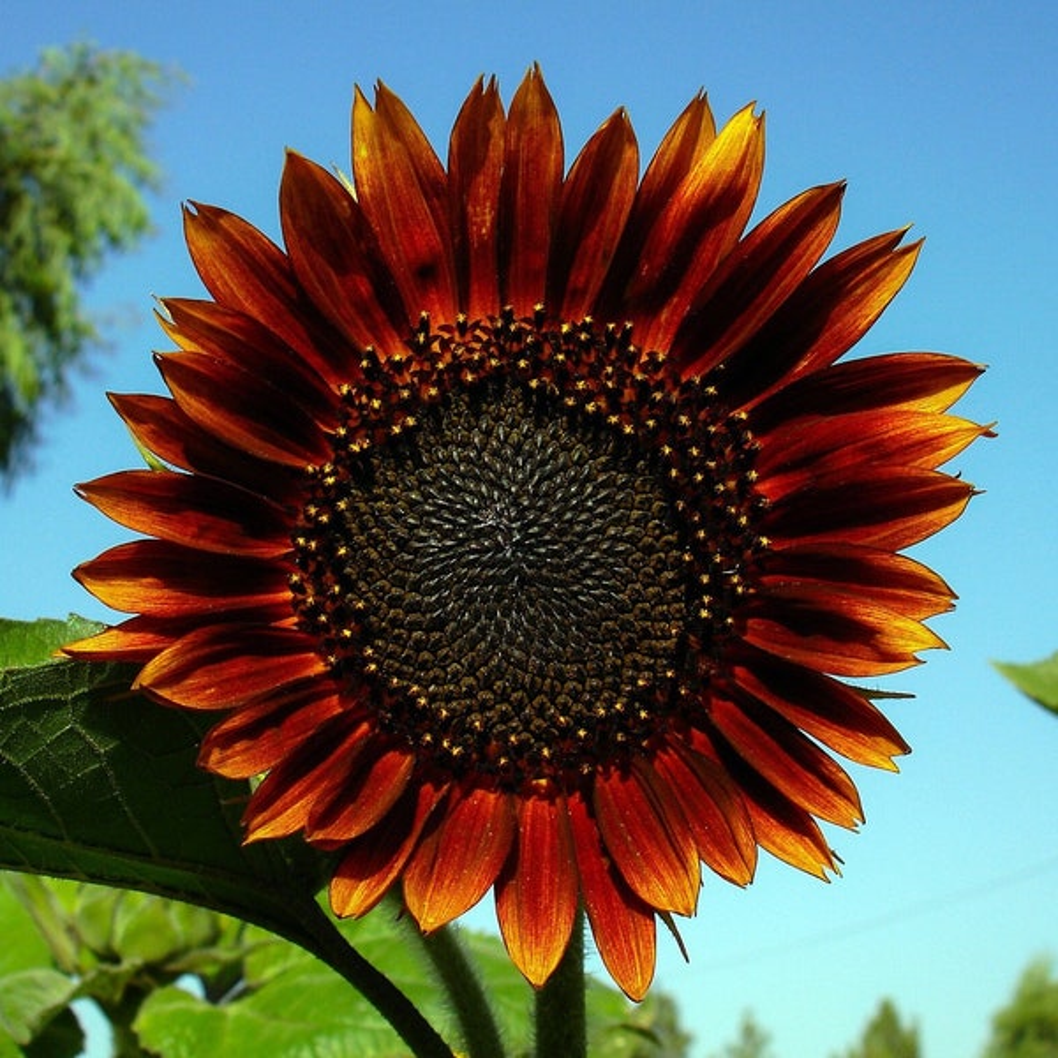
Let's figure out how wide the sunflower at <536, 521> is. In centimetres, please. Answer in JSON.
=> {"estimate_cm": 14.6}
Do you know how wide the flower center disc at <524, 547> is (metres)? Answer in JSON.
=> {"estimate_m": 0.072}
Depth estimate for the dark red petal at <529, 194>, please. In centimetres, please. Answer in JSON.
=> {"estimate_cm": 37.8}
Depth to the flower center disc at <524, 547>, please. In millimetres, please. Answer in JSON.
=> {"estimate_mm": 377}
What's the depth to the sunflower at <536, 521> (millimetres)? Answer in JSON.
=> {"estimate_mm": 378}
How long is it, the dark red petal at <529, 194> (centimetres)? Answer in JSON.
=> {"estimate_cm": 3.8}
